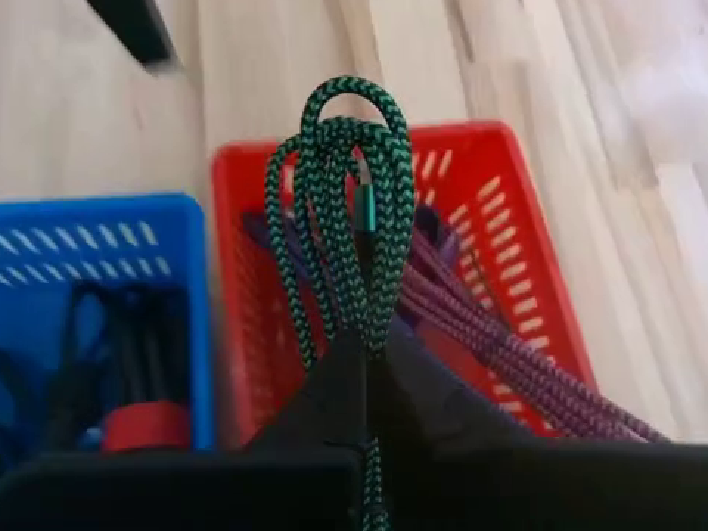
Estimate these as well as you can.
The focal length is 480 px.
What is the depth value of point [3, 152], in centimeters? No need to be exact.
21
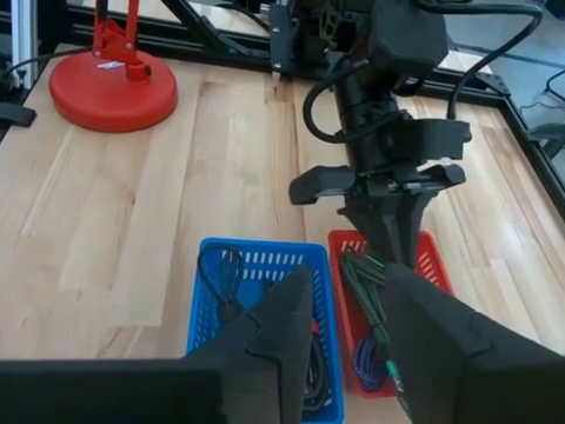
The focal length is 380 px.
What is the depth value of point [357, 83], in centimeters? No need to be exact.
33
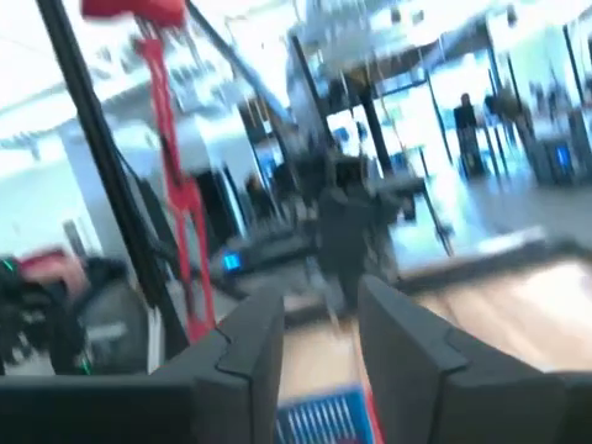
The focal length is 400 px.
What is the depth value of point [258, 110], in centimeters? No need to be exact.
406
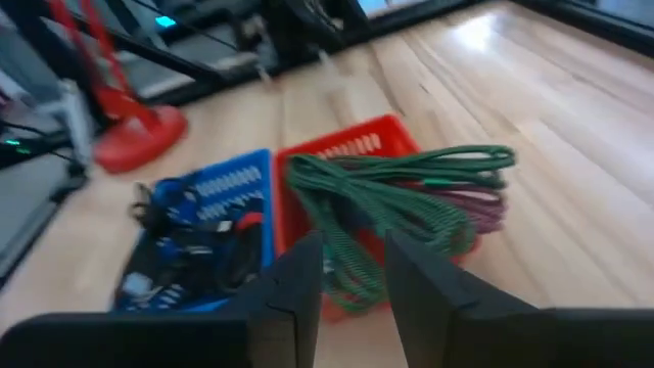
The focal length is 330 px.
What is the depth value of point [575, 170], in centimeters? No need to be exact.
26
